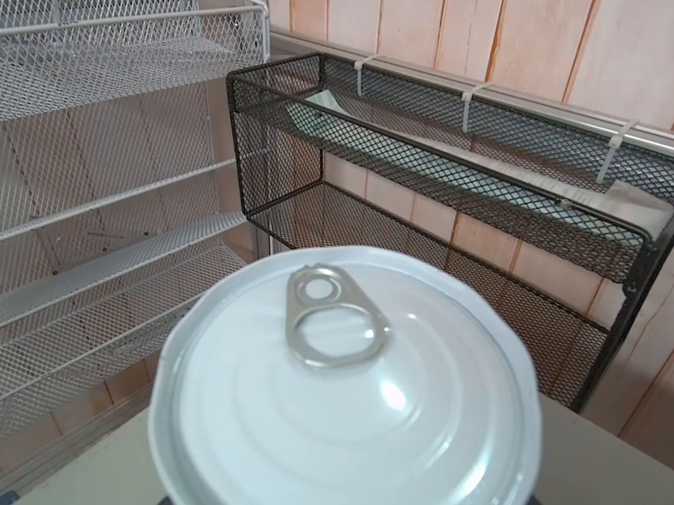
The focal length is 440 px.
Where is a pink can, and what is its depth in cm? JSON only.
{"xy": [345, 400], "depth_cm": 8.7}
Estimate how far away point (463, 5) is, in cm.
36.4
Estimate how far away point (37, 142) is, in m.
0.42
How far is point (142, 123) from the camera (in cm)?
48.5
